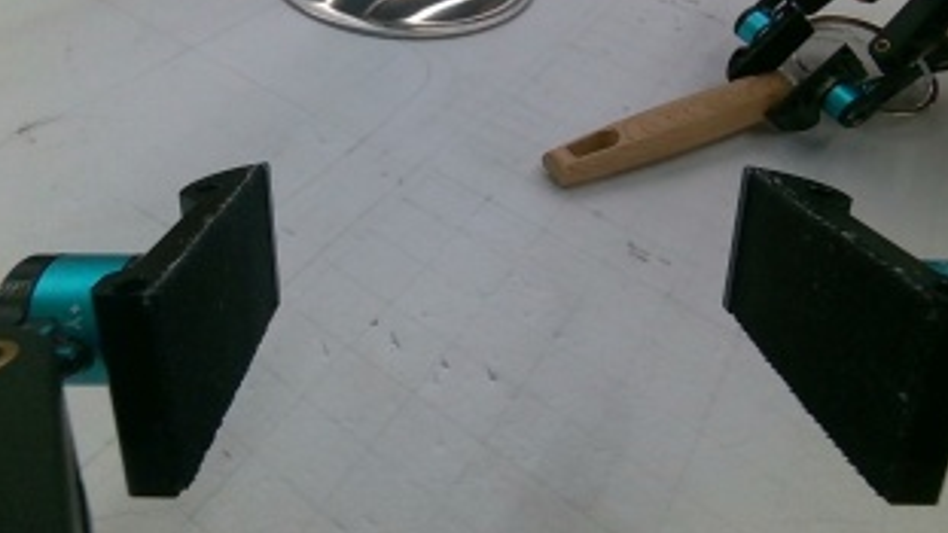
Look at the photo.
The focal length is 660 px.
Do you know how wide the wooden handle at <693, 120> is in centimetres? Format: JSON
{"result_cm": 2.0}
Where along the depth axis is the wooden handle at <693, 120>, counting from the camera in centimetres? Format: JSON
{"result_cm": 26.8}
